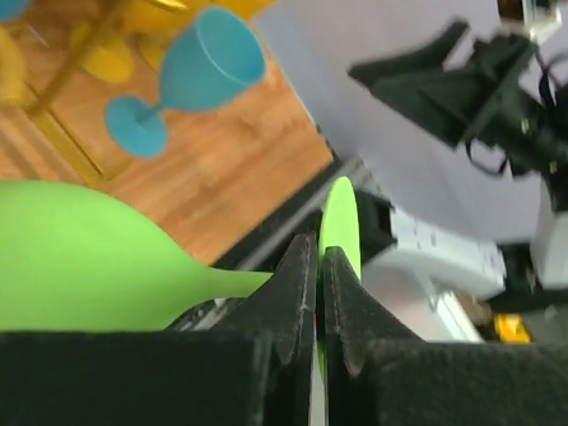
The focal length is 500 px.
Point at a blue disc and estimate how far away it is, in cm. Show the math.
Pixel: (140, 133)
Opposite edges: (111, 101), (160, 151)
Span in pixels = sqrt((160 - 111)**2 + (151 - 101)**2) = 70 px
True span ~ 7.4 cm
Depth = focal length * true span / span in pixels = 500 * 7.4 / 70 = 52.9 cm
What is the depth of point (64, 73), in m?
0.372
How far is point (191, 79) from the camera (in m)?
0.447
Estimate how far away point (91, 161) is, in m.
0.489
